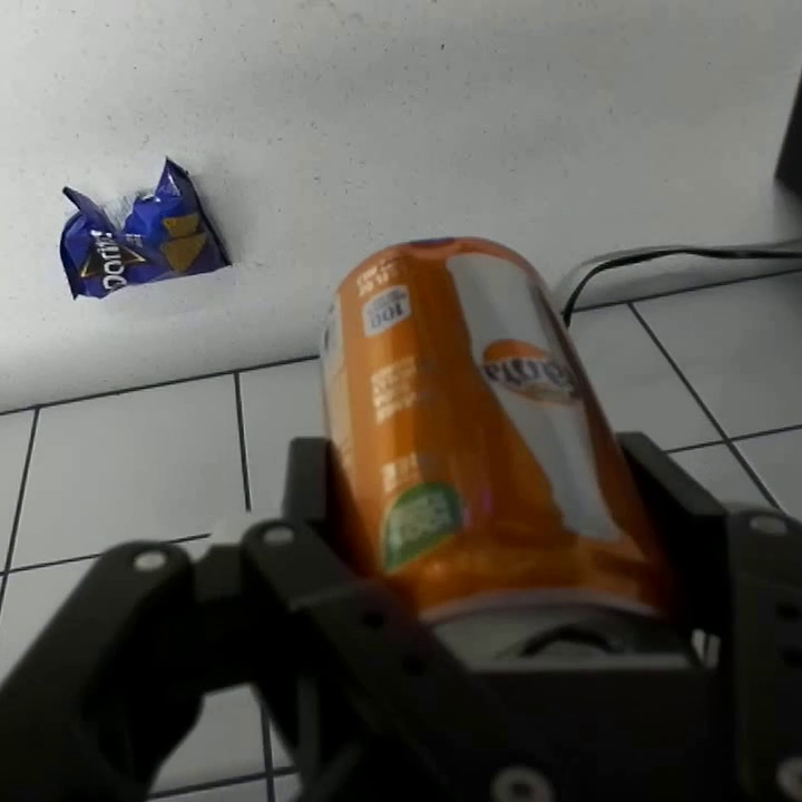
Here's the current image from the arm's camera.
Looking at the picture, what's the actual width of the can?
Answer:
4.9 centimeters.
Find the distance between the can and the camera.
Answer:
13.5 centimeters.
